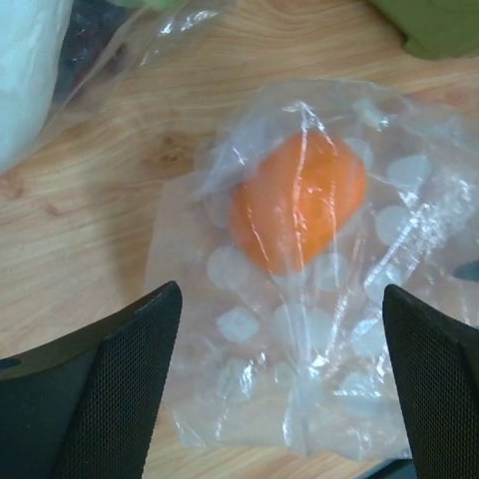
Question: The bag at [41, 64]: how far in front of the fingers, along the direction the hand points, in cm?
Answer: around 6.0 cm

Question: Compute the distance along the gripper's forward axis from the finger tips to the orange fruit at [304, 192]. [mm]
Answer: around 63 mm

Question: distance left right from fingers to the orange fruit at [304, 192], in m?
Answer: right by 0.011 m

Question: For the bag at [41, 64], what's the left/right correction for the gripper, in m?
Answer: left by 0.089 m

